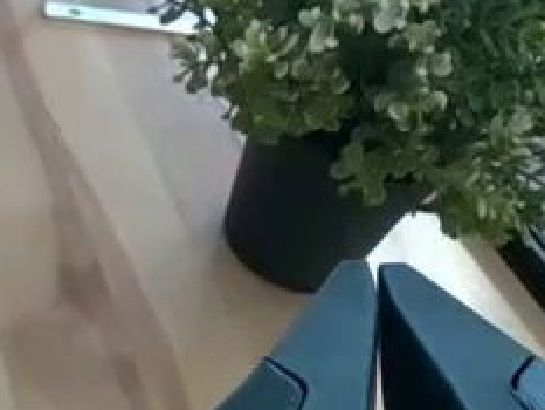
* **depth at the point at (199, 207):** 36 cm
* **the point at (468, 401) camera range:** 7 cm
* **the point at (192, 352) distance to camera:** 29 cm
* **farther object (the point at (211, 200) | the point at (422, 162)):** The point at (211, 200)
* **spatial distance the point at (422, 162) to the point at (199, 207):** 15 cm
* **the point at (436, 237) depth value:** 41 cm
* **distance from camera to the point at (246, 289):** 33 cm
